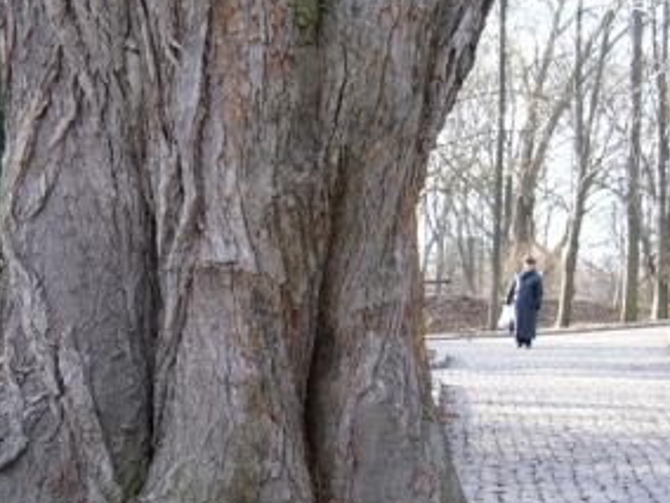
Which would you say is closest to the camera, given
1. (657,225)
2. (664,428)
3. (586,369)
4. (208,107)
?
(208,107)

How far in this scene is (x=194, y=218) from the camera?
15.3ft

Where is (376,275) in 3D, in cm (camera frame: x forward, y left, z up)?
(505, -15, -9)

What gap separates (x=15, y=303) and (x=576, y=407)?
1150 cm

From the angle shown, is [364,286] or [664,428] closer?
[364,286]

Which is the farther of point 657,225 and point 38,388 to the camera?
point 657,225

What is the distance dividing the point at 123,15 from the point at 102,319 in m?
1.13

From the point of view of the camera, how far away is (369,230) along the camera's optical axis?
5014 millimetres

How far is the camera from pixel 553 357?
2377 centimetres

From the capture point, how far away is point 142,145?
4831 millimetres

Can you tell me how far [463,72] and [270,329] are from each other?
134 centimetres

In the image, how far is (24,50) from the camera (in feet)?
16.2

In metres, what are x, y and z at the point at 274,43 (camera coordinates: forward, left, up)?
(4.76, 0.22, 0.75)

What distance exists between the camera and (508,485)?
1020cm

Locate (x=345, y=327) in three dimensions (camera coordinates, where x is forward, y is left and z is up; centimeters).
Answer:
(503, -4, -29)

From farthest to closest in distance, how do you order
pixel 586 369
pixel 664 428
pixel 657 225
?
pixel 657 225 → pixel 586 369 → pixel 664 428

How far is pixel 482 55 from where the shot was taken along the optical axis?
39.9 meters

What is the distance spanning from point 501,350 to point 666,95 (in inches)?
610

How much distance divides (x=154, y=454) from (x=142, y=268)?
69cm

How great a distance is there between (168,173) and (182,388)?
30.6 inches

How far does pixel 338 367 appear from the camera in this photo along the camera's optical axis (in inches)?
199

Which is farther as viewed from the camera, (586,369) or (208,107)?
(586,369)

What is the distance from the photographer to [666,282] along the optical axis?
39056 millimetres
